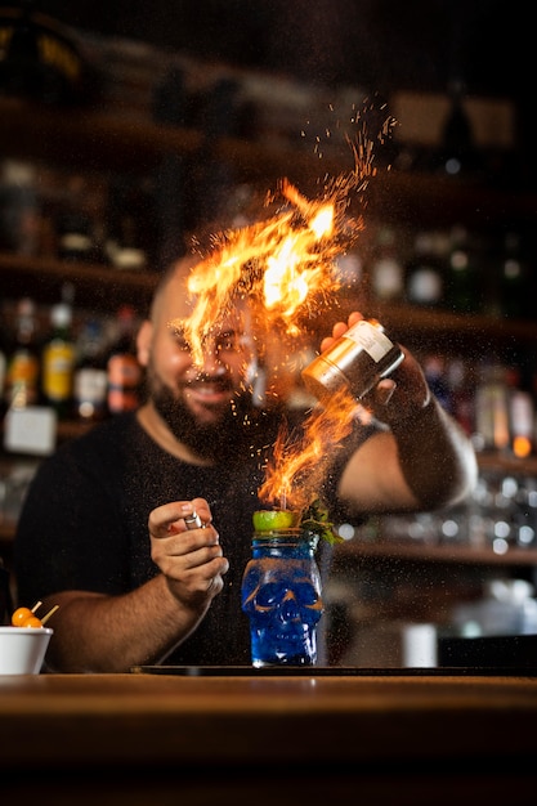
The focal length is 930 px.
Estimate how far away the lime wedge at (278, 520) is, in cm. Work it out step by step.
Edge pixels: (252, 522), (299, 519)
Physical size ≈ 5.9 cm
Size in the image = √((299 − 252)² + (522 − 519)²) = 47 px
Depth = focal length × physical size / size in the image = 930 × 5.9 / 47 = 116.7 cm
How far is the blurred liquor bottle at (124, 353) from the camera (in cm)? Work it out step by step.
Edge pixels: (124, 305), (124, 412)
Physical size ≈ 25.7 cm
Size in the image = 412 − 305 = 107 px
Depth = focal length × physical size / size in the image = 930 × 25.7 / 107 = 223.4 cm
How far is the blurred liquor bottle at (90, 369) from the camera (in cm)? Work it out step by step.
Edge pixels: (90, 319), (90, 420)
Physical size ≈ 24.7 cm
Size in the image = 420 − 319 = 101 px
Depth = focal length × physical size / size in the image = 930 × 24.7 / 101 = 227.4 cm
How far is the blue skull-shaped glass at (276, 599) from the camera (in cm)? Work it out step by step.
Edge pixels: (280, 532), (282, 665)
Physical size ≈ 16.5 cm
Size in the image = √((282 − 280)² + (665 − 532)²) = 133 px
Depth = focal length × physical size / size in the image = 930 × 16.5 / 133 = 115.4 cm
